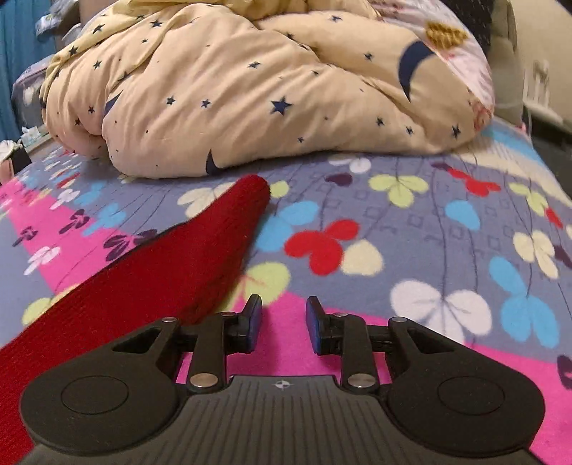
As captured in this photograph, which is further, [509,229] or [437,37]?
[437,37]

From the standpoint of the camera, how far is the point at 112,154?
344 millimetres

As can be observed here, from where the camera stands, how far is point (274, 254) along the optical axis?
0.208 metres

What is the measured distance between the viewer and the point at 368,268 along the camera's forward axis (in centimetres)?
18.4

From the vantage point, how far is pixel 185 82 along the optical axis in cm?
26.8

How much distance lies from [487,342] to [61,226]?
1.608ft

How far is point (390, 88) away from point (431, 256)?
0.805ft

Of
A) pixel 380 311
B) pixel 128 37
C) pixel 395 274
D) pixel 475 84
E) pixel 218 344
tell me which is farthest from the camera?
pixel 475 84

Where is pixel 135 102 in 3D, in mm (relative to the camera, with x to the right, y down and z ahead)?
(-186, -173, 270)

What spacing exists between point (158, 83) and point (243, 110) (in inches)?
4.72

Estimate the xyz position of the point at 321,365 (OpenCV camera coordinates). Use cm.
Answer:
(2.1, 6.7, 13.2)

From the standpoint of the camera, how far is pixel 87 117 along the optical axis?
11.78 inches

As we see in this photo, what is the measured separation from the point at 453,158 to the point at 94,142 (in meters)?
0.592

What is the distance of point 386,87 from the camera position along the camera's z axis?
30.0 centimetres

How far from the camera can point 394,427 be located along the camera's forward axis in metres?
0.041

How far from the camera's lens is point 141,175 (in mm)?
348

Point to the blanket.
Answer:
[394,233]

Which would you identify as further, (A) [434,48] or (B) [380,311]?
(A) [434,48]

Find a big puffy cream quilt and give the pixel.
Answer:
(269, 90)
